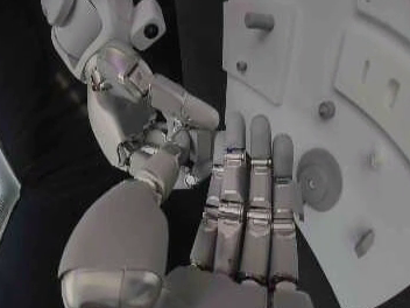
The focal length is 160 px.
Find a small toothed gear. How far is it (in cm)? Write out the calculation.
Pixel: (319, 181)
Opposite edges: (319, 148), (319, 212)
Size in pixels = 212 - 148 = 64 px
Actual size ≈ 5.9 cm
Distance from the camera = focal length · actual size / size in pixels = 160 · 5.9 / 64 = 14.8 cm
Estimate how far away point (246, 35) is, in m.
0.188
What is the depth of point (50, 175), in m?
1.187
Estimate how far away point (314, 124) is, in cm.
13.8
